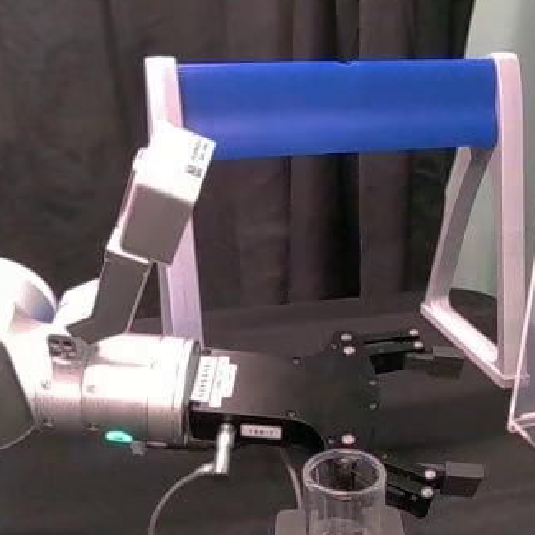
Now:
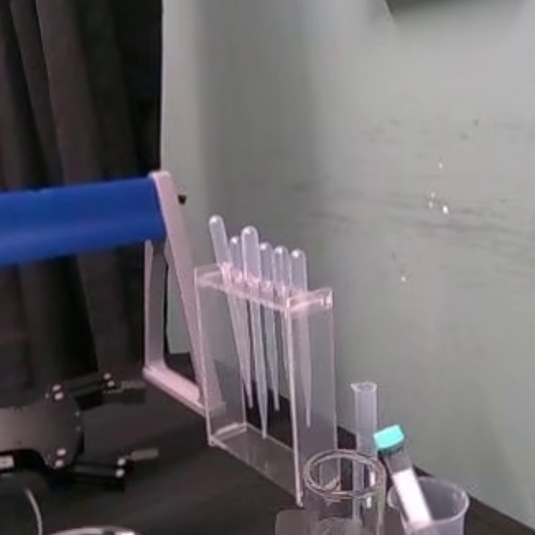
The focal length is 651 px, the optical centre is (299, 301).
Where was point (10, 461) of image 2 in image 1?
[278, 433]
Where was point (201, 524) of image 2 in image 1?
out of view
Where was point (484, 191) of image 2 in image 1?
out of view
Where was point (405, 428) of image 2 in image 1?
out of view
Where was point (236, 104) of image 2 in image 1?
out of view
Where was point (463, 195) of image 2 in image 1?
out of view
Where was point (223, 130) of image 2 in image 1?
out of view
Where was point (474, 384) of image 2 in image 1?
out of view
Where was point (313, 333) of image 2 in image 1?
out of view
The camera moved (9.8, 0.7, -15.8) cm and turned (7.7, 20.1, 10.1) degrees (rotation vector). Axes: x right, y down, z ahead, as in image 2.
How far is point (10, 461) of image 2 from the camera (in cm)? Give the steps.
Match in image 1: (278, 433)
Lens distortion: small
Corrected for the turn = (278, 433) rotated by (-7.7, -20.1, -10.1) degrees = (68, 564)
Parallax in y = 564 − 461 = 103 px
Pixels from centre = 564 − 301 = 263 px
Depth = (focal length × move down − pixels from centre × move ahead) / parallax = (651 × 0.7 − 263 × (-15.8)) / 103 = (455.7 − (-4155.4)) / 103 = 4611.1 / 103 = 44.8 cm
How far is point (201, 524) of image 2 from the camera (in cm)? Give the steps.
Match in image 1: out of view, so can't triangulate
Depth ≈ 55.3 cm
